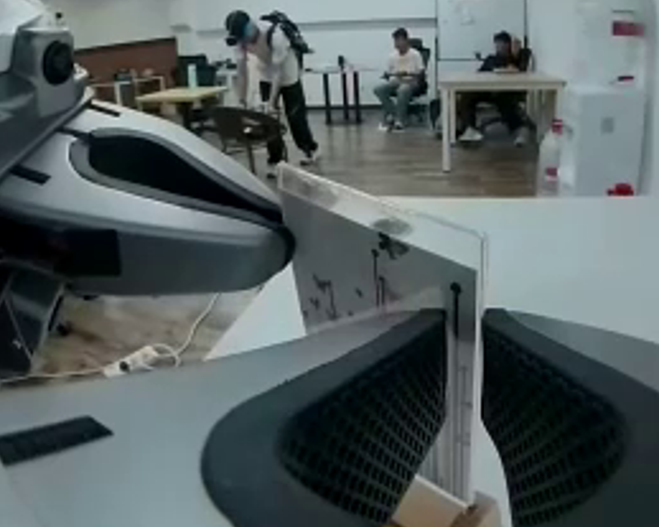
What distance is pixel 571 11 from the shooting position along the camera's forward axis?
1.605m

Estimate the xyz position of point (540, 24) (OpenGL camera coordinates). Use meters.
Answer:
(1.654, 1.911, -2.401)

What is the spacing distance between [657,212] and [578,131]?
0.860 meters

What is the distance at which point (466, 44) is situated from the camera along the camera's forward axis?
3.406 m

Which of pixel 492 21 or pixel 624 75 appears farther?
pixel 492 21

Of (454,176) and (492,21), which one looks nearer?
(454,176)

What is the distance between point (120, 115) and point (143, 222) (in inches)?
2.92

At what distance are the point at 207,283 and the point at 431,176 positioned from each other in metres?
2.644

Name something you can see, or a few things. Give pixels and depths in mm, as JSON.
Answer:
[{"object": "card", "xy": [390, 260], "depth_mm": 121}]

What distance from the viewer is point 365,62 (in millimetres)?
4194

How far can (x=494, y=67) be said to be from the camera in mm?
2978

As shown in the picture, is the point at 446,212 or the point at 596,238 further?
the point at 446,212

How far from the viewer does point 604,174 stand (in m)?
1.126

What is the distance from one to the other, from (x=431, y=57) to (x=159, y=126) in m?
4.357

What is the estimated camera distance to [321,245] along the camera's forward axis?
0.462ft

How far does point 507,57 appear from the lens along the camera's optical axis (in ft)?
9.337

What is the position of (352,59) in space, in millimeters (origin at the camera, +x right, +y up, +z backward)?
(153, 2363, -4244)

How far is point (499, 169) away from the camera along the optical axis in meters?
2.539
